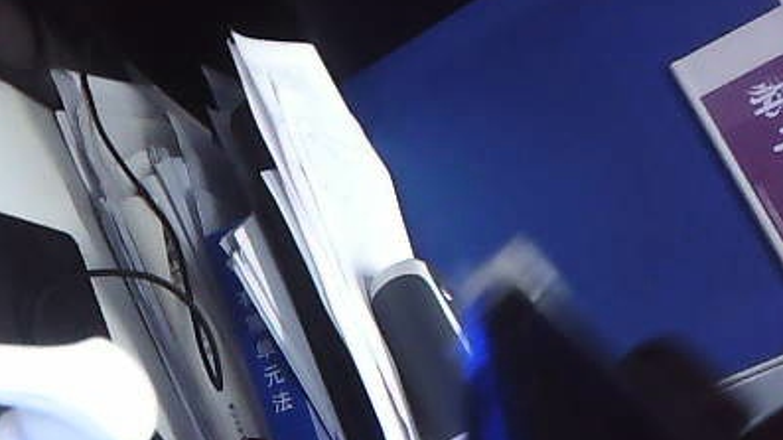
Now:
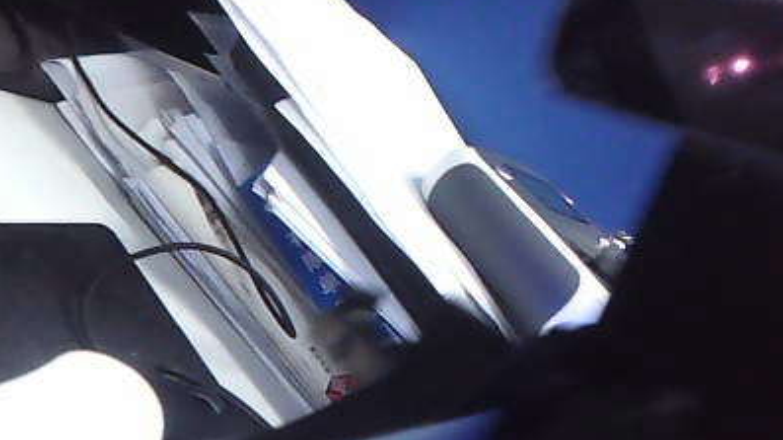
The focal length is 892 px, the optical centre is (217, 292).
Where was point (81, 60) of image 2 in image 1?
[89, 78]
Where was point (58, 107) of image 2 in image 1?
[55, 115]
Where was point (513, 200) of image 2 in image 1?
[449, 319]
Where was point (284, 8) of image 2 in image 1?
[291, 90]
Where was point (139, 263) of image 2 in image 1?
[93, 280]
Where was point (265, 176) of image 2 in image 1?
[235, 234]
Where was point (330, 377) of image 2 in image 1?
[241, 438]
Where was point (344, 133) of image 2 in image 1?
[315, 215]
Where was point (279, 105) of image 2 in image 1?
[264, 173]
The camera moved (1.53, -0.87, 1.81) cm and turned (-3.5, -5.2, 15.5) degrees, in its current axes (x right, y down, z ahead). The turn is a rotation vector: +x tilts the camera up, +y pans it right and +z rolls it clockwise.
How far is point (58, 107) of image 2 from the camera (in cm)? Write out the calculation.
Same point in image 1: (55, 115)
Lens distortion: small
Without the rotation = (55, 115) rotated by (3.5, 5.2, -15.5) degrees = (87, 100)
Shift in x = 87 − 58 = 29 px
Pixels from centre = 87 − 217 = -130 px
Depth = (focal length × move right − pixels from centre × move ahead) ÷ shift = (892 × 1.53 − (-130) × 1.81) ÷ 29 = (1364.76 − (-235.3)) ÷ 29 = 1600.06 ÷ 29 = 55.2 cm
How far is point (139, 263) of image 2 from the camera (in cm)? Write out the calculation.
Same point in image 1: (93, 280)
Lens distortion: small
Without the rotation = (93, 280) rotated by (3.5, 5.2, -15.5) degrees = (168, 249)
Shift in x = 168 − 139 = 29 px
Pixels from centre = 168 − 217 = -49 px
Depth = (focal length × move right − pixels from centre × move ahead) ÷ shift = (892 × 1.53 − (-49) × 1.81) ÷ 29 = (1364.76 − (-88.69)) ÷ 29 = 1453.45 ÷ 29 = 50.1 cm
